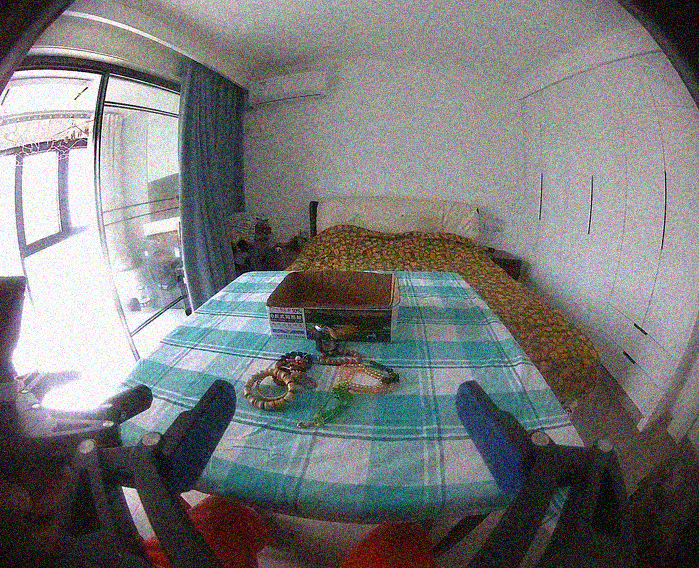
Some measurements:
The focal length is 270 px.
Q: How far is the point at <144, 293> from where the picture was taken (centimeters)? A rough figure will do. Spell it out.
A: Two hundred fifty-one centimetres.
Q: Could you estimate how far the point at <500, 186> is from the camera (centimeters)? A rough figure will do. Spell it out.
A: Two hundred forty centimetres.
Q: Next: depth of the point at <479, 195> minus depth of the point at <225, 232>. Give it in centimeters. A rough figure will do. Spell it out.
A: Thirty-eight centimetres.
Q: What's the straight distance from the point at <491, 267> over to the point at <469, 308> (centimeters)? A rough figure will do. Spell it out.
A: One hundred fifty-nine centimetres.
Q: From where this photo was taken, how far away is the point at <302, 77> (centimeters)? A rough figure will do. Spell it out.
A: Two hundred centimetres.
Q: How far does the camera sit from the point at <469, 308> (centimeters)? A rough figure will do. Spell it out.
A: Seventy-two centimetres.
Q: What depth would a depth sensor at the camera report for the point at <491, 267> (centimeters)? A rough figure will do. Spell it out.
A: Two hundred one centimetres.
